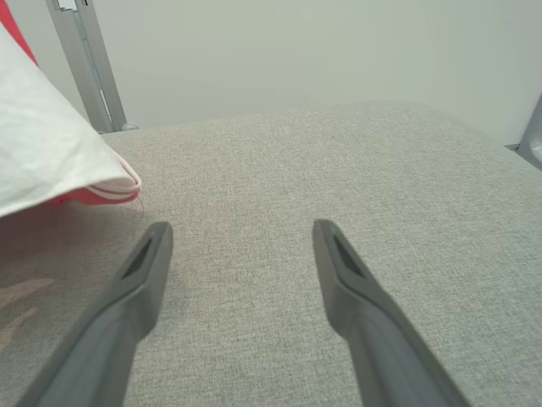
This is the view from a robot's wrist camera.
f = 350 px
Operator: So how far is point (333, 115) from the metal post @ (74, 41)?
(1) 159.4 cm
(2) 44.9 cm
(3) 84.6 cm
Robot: 2
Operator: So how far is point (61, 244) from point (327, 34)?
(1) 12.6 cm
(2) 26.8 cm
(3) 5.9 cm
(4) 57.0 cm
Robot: 4
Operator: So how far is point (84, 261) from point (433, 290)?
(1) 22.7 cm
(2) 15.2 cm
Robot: 1
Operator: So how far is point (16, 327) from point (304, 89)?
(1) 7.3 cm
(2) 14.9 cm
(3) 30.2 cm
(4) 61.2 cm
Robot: 4
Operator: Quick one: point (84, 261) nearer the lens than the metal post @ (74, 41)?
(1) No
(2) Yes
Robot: 2
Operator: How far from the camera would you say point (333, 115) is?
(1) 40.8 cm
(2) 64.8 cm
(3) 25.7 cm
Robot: 1
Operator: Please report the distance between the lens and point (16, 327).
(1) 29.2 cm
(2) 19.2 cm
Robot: 2
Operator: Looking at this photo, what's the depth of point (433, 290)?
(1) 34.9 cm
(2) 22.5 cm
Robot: 2
